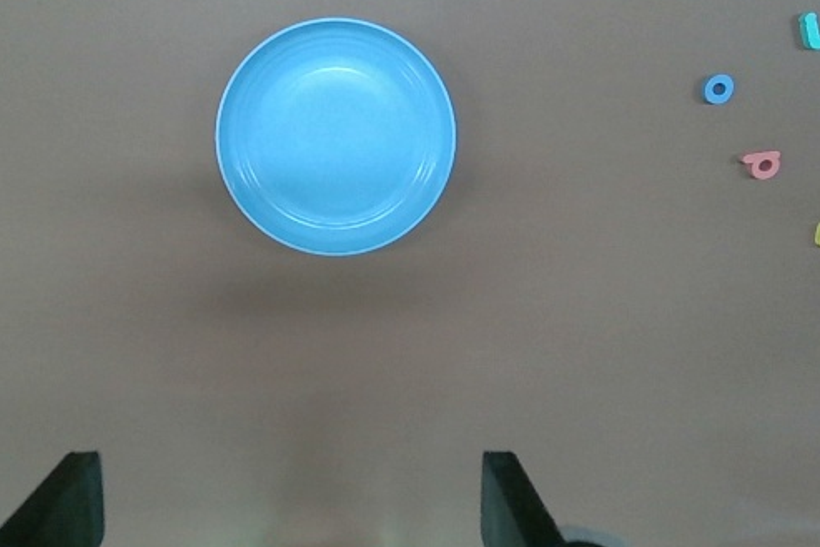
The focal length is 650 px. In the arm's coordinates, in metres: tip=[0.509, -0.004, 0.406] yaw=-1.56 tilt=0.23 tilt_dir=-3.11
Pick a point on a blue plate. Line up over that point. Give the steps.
Blue plate: pixel (335, 132)
Spot straight below the gripper: (319, 146)
Gap right in the picture ≈ 0.014 m
Gap up in the picture ≈ 0.012 m
Picture right, in the arm's axes = (cos(yaw), sin(yaw)) = (cos(-1.56), sin(-1.56)) = (0.011, -1.000)
Picture up, in the arm's axes = (-sin(yaw), cos(yaw)) = (1.000, 0.011)
Move = gap right × picture right + gap up × picture up = 0.014 × (0.011, -1.000) + 0.012 × (1.000, 0.011) = (0.012, -0.014) m
Target = tip + move = (0.509, -0.004) + (0.012, -0.014) = (0.521, -0.018) m
Length of the move = √(0.012² + (-0.014)²) = 0.018 m
Lined up before moving (within 0.02 m)? 0.018 < 0.02, so yes
